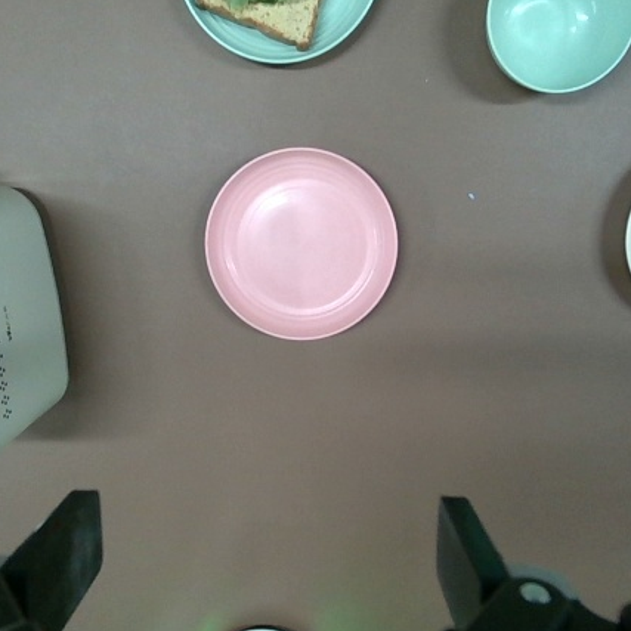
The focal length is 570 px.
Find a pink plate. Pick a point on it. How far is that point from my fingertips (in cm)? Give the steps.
Where the fingertips would meet: at (270, 527), depth ≈ 16.4 cm
Pink plate: at (303, 226), depth ≈ 60.8 cm
Forward = object depth - fingertip depth = 60.8 - 16.4 = 44.4 cm
Right of the fingertips ≈ 0.8 cm
Down from the fingertips ≈ -15.1 cm
Straight-line distance = sqrt(forward^2 + right^2 + down^2) = sqrt(44.4^2 + 0.8^2 + (-15.1)^2) = 46.9 cm
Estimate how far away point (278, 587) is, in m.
0.703
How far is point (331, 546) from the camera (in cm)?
68.8
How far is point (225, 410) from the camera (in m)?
0.656
